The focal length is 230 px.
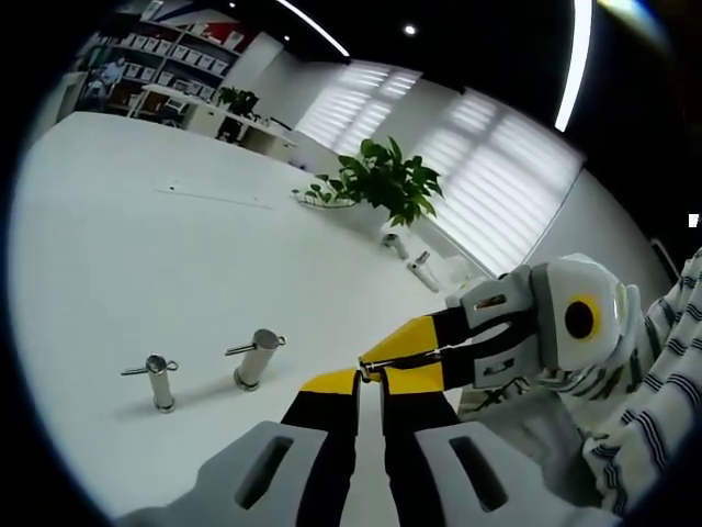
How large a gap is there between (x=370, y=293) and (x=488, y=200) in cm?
222.7

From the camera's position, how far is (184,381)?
0.13 meters

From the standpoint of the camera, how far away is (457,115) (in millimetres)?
2235

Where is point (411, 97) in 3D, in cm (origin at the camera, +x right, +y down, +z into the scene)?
(60.5, -233.2, 250.2)

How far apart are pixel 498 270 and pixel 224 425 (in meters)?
2.47

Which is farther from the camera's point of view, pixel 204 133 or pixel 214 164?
pixel 204 133

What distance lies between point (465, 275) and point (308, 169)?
9.432 feet

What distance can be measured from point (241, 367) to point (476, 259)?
7.853 feet

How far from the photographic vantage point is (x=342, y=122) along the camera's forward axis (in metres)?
3.08

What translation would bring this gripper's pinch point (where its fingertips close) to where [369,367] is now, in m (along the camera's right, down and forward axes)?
(-0.002, 0.000, 0.013)

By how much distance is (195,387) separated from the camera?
0.13m

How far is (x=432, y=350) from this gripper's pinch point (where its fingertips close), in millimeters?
38

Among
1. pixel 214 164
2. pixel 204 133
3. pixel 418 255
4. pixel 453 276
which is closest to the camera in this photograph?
pixel 214 164

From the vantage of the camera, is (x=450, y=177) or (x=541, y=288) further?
(x=450, y=177)

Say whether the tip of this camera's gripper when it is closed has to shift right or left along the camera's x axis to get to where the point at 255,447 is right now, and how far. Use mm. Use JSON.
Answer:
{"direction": "left", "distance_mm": 35}

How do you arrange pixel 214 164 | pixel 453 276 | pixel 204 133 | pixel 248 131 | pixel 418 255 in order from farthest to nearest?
pixel 248 131 > pixel 204 133 > pixel 453 276 > pixel 418 255 > pixel 214 164

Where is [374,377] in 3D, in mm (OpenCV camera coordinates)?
(4, 64, 127)

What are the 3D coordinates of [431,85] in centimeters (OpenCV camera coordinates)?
(87.5, -249.9, 235.5)

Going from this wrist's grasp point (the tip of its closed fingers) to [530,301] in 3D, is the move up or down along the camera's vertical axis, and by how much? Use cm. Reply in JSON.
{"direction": "up", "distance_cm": 3.6}

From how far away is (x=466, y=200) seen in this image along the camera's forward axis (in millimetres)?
2253

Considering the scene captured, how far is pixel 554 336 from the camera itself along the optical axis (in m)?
0.11

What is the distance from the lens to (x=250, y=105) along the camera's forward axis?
8.214 ft

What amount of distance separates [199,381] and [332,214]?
2.400ft

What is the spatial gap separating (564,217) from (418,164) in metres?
2.02

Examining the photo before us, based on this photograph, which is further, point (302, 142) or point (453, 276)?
point (302, 142)

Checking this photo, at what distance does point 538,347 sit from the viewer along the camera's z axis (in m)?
0.13

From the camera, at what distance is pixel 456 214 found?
2.31 meters
